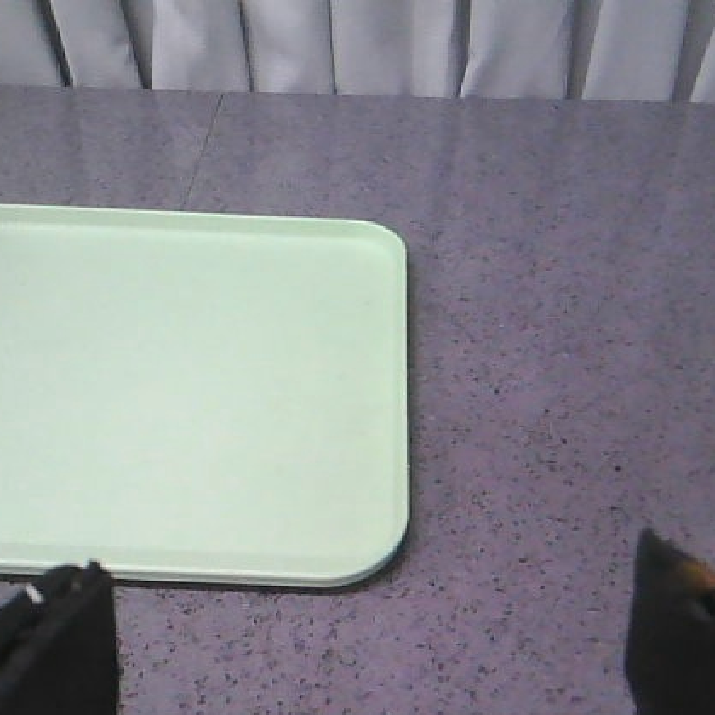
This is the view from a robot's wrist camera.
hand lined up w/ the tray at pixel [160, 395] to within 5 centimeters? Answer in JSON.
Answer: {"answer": false}
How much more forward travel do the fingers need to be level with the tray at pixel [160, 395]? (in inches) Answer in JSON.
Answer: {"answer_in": 11.0}
